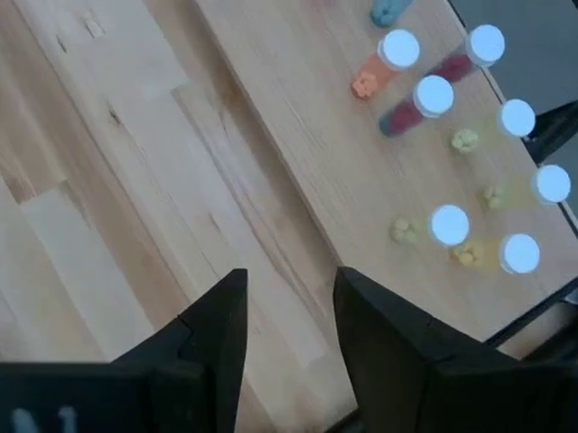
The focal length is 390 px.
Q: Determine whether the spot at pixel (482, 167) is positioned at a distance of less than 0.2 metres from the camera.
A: No.
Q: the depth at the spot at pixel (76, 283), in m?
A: 0.301 metres.
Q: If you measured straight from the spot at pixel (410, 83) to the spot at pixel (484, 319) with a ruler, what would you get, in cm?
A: 20.3 centimetres.
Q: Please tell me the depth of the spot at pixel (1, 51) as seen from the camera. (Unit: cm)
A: 30.4 centimetres.
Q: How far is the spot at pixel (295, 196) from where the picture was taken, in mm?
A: 351 millimetres.
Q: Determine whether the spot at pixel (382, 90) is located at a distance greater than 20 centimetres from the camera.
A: Yes.
